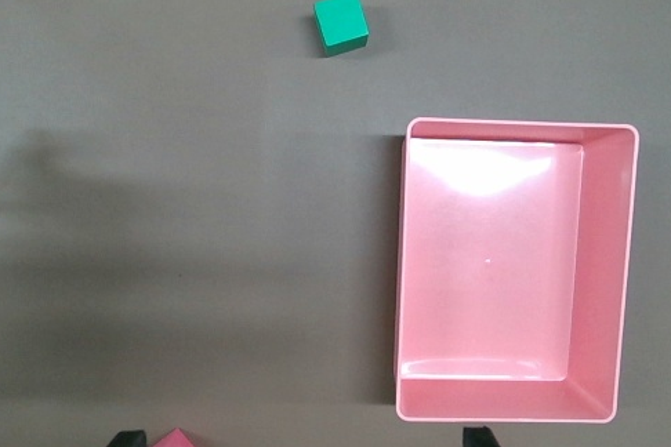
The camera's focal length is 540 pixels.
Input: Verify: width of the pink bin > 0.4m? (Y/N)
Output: N.
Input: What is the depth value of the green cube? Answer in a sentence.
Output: It's roughly 0.586m from the lens.
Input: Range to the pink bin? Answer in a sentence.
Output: I'd say 0.655m.
